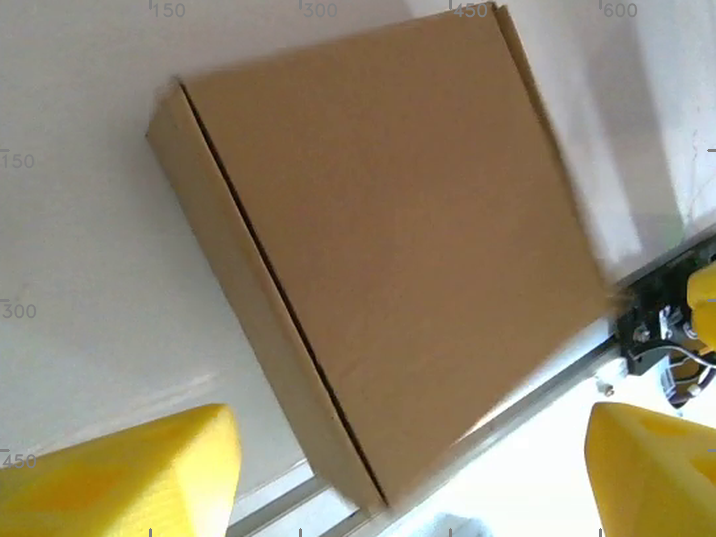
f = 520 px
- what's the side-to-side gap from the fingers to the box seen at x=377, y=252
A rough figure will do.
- left by 11 mm
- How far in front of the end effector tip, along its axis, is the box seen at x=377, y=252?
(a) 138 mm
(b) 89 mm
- b
